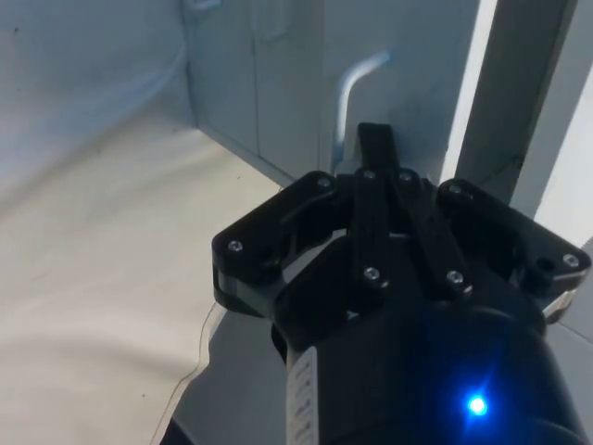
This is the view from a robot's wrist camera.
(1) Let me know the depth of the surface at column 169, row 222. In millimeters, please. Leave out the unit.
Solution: 602
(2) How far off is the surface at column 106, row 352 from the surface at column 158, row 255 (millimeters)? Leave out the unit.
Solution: 129
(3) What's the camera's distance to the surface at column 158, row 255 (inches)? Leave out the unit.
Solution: 24.2
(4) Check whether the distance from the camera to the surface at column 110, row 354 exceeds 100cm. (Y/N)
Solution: N.
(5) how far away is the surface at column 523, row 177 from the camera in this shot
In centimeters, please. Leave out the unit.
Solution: 29.4
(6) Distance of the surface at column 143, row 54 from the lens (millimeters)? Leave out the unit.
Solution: 482
